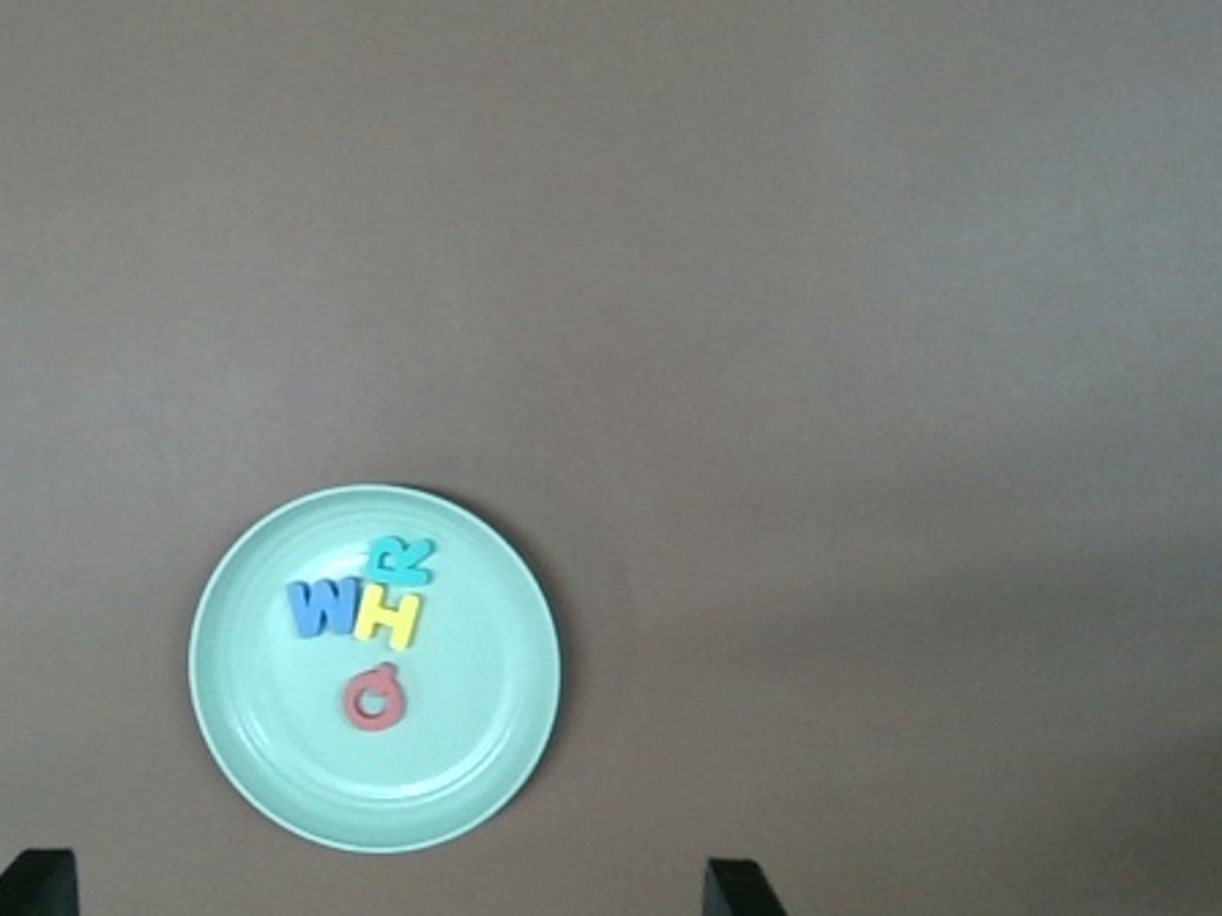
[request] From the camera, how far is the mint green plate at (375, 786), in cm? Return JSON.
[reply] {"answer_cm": 59.5}
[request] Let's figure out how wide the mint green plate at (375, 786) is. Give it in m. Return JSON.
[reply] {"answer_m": 0.201}
